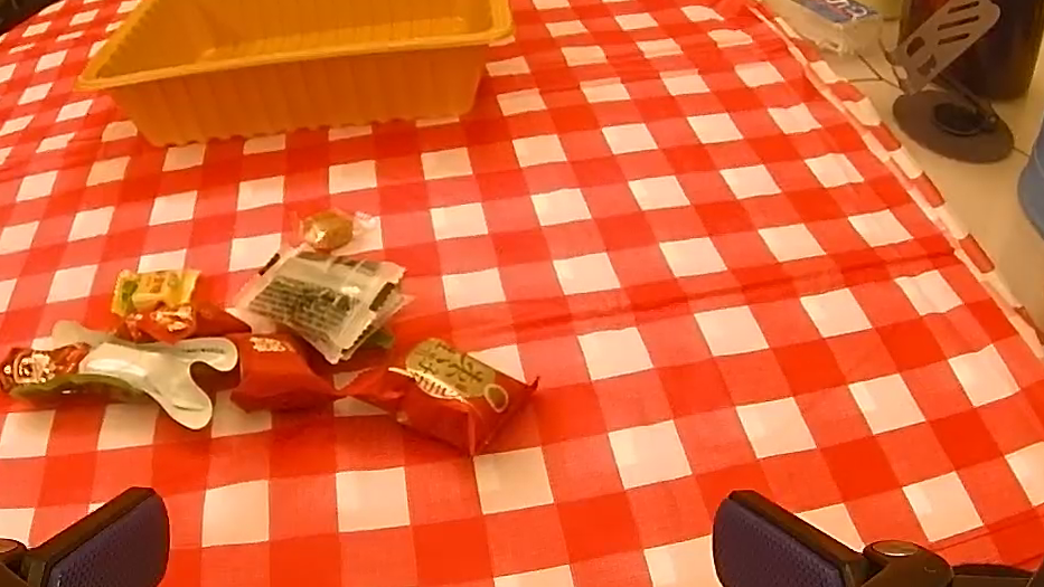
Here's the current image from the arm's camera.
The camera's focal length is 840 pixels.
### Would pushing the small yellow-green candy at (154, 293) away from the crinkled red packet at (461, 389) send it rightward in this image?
no

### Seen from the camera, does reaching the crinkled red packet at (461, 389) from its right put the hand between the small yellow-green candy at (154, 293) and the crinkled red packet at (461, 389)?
no

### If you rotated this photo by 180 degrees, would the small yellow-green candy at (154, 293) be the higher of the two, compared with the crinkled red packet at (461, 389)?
no

